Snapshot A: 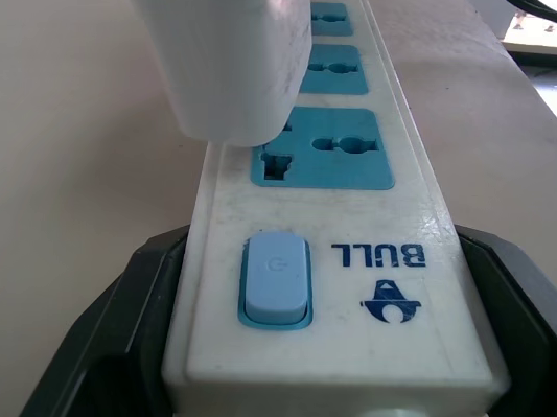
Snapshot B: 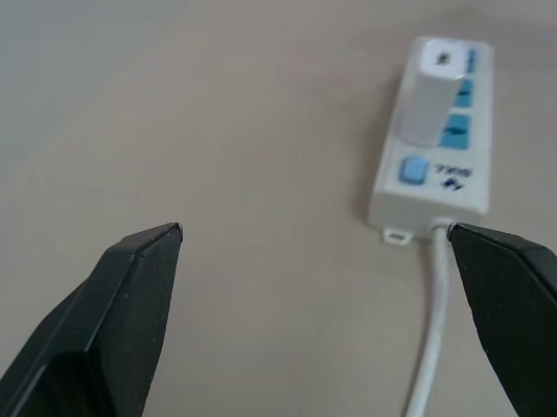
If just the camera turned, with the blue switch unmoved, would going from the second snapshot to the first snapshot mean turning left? No.
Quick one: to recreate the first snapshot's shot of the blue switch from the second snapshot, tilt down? No.
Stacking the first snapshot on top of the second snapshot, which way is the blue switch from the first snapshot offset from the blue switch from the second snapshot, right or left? Left.
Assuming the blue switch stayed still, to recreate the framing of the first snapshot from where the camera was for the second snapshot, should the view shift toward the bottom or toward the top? Toward the top.
